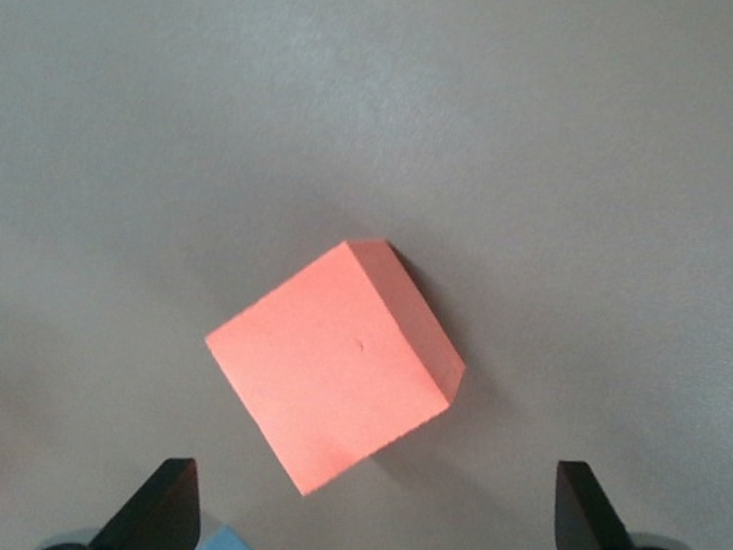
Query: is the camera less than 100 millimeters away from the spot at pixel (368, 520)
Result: no
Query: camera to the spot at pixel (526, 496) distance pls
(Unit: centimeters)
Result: 24.6 centimeters
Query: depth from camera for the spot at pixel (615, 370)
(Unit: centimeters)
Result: 23.3 centimeters
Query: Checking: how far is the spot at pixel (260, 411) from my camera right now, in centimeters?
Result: 20.7 centimeters
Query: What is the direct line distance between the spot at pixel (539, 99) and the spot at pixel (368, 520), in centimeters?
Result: 18.8 centimeters
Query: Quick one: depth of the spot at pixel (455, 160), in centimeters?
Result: 24.2 centimeters
